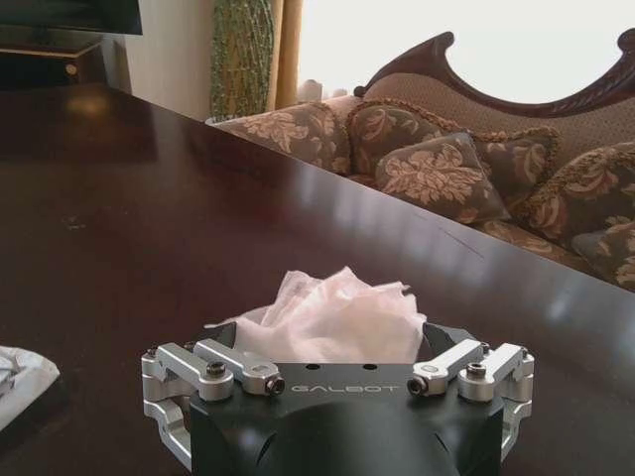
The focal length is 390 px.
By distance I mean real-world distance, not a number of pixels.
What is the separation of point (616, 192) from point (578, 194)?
0.080 m

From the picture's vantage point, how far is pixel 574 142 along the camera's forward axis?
116.0 centimetres

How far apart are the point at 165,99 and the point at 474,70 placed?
1.844m

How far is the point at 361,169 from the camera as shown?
1.429 meters

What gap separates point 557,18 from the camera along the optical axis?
3.980 feet

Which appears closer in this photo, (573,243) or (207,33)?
(573,243)

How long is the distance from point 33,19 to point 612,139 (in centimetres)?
238.0

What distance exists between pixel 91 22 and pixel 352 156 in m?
1.467

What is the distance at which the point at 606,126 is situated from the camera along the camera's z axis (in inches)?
45.54

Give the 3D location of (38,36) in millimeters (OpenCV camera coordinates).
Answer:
(-1333, -992, 1867)

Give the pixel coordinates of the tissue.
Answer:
(332,311)

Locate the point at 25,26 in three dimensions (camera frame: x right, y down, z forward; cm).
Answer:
(-134.1, -99.9, 179.6)

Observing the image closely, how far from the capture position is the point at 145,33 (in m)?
2.162

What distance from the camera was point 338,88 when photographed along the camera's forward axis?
92.72 inches

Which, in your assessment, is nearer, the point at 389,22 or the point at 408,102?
the point at 408,102

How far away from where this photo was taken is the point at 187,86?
8.242 ft

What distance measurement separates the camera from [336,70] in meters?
2.319
